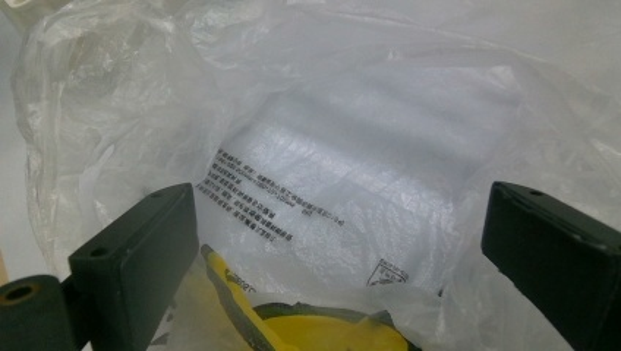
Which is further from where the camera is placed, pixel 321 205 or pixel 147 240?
pixel 321 205

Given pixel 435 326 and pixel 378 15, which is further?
pixel 378 15

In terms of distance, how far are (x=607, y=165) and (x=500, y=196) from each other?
10.5 centimetres

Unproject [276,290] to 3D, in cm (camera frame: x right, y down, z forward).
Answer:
(-1.6, 5.5, 15.3)

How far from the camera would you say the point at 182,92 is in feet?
0.76

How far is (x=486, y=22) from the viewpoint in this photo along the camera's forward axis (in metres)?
0.21

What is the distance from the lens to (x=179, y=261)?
0.09 meters

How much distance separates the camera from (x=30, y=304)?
0.159 feet

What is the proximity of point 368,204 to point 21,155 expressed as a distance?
0.906 feet

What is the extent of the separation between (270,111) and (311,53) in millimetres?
58

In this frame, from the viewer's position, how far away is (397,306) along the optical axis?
124 mm

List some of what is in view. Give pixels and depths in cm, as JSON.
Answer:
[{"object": "bag", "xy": [352, 146], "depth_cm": 18.1}]

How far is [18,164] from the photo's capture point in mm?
247

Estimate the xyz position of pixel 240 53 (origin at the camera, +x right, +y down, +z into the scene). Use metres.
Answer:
(-0.053, -0.094, 0.244)

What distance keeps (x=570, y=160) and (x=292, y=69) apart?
16.9 cm

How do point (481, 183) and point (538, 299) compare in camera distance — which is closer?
point (538, 299)

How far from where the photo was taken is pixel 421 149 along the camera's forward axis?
17.1 centimetres

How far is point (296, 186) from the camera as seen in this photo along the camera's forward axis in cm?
17.7
